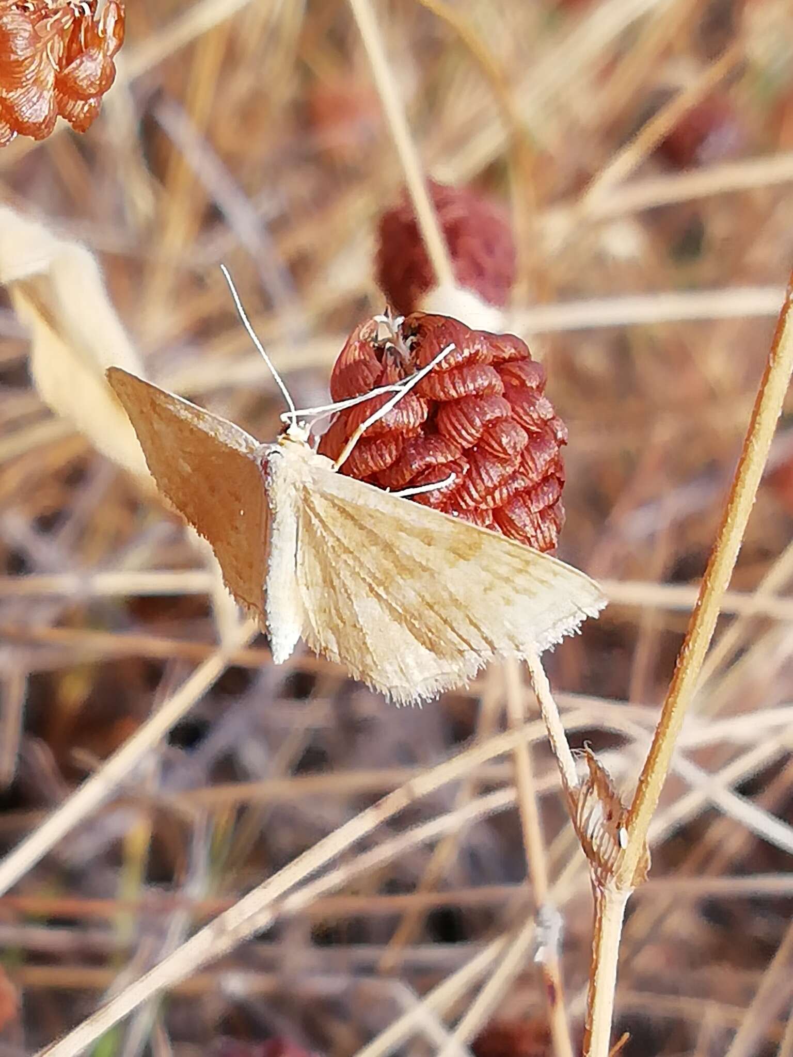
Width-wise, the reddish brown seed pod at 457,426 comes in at 0.8 cm.
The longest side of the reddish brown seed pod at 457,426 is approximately 1.1 cm.
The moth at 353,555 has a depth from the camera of 7.6 cm.
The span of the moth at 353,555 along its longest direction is 2.1 cm.
